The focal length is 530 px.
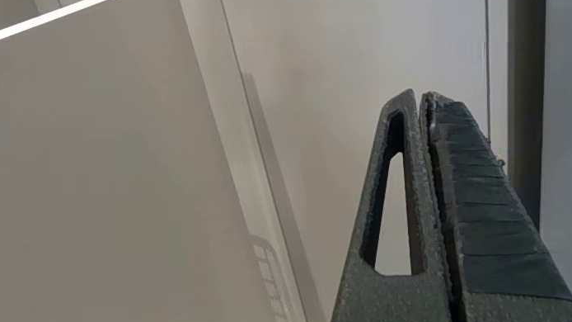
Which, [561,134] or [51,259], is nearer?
[561,134]

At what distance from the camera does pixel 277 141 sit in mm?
689

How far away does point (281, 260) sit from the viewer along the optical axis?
2.744 ft

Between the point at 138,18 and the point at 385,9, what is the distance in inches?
9.37

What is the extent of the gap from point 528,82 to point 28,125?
43.7 centimetres

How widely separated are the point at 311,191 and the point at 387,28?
27.2 cm

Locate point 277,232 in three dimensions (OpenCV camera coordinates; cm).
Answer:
(-1.0, 10.5, 80.2)

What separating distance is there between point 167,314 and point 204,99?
0.244 metres

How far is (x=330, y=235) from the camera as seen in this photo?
28.80 inches

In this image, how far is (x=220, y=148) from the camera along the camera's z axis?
0.650 metres

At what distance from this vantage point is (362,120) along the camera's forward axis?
589mm

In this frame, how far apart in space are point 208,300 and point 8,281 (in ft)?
0.823

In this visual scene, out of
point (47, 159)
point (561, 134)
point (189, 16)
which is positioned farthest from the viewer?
point (189, 16)

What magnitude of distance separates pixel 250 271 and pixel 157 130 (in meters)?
0.259

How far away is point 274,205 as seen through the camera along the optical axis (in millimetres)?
771

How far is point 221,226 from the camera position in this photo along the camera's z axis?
681 mm

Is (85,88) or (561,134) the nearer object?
(561,134)

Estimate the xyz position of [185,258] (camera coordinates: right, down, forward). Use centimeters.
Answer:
(-11.2, 11.1, 64.3)

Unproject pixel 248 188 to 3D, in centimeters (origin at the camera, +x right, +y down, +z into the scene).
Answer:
(-5.0, 3.9, 78.1)

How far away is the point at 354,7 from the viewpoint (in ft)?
1.676

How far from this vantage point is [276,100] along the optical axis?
0.648 m

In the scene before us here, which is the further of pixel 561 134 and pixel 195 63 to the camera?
pixel 195 63

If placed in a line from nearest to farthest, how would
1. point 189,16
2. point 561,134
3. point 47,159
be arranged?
point 561,134 → point 47,159 → point 189,16
